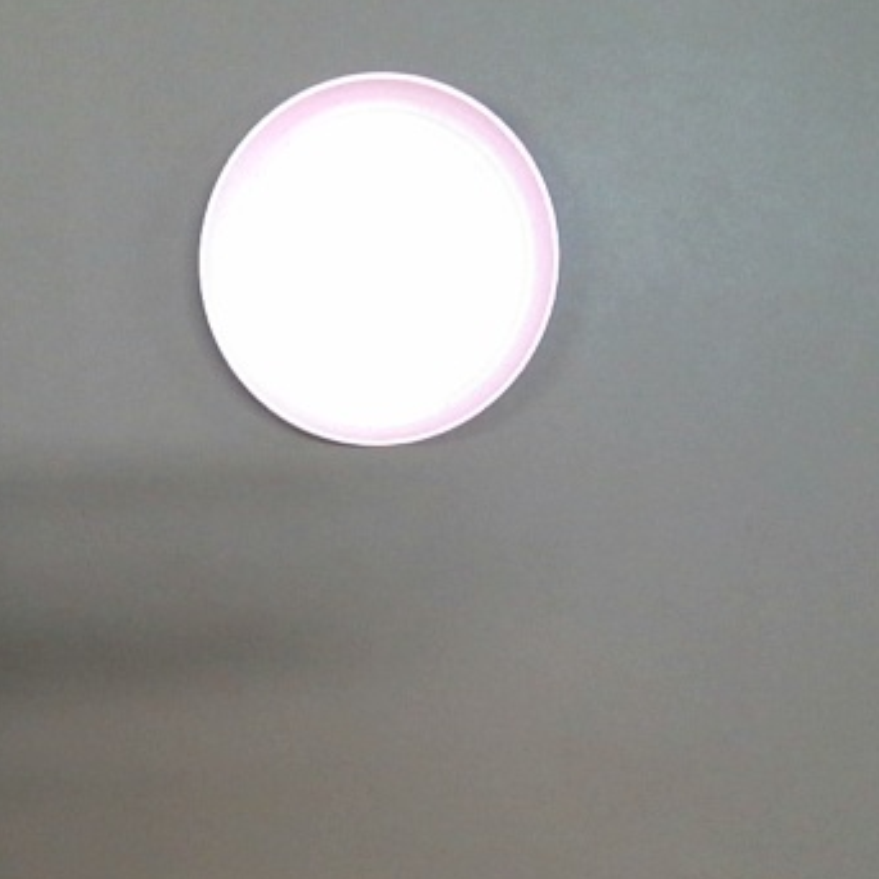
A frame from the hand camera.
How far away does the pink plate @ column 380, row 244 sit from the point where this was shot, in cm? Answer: 55.3 centimetres
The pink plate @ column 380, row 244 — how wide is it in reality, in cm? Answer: 19.6 centimetres
